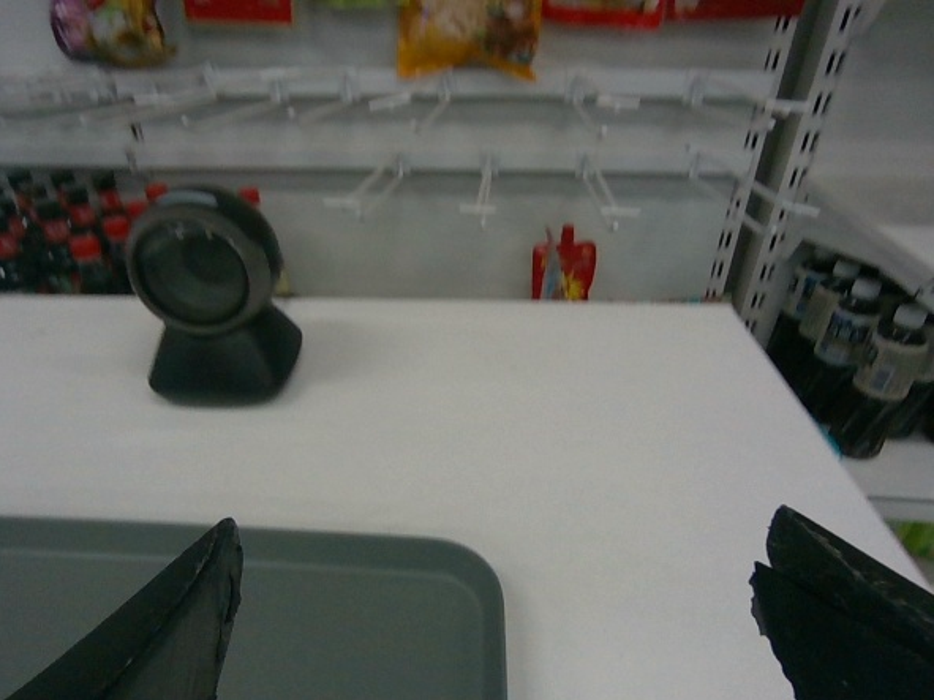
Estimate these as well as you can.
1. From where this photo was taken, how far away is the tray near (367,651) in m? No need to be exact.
approx. 0.28 meters
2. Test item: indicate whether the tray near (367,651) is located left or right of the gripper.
left
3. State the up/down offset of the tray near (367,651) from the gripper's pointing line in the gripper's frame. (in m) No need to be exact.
0.17 meters down
